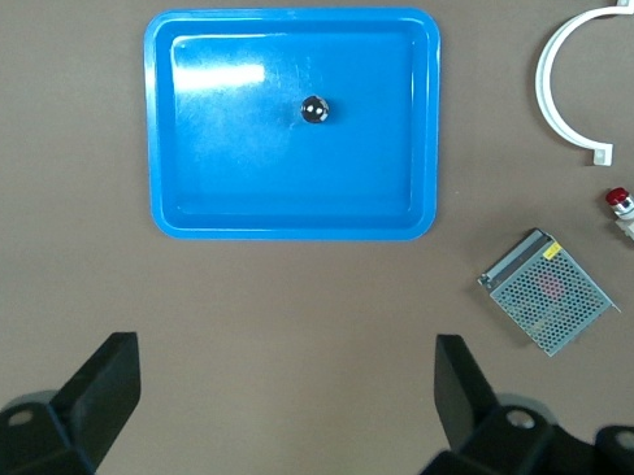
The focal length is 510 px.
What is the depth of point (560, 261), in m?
0.58
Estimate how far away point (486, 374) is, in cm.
64.3
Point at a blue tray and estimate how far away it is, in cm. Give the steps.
Location: (165, 127)
Opposite edges: (148, 124), (438, 124)
Size in pixels = 438 − 148 = 290 px
Actual size ≈ 33.5 cm
Distance from the camera = focal length × actual size / size in pixels = 510 × 33.5 / 290 = 58.9 cm
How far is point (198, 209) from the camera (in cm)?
62.1
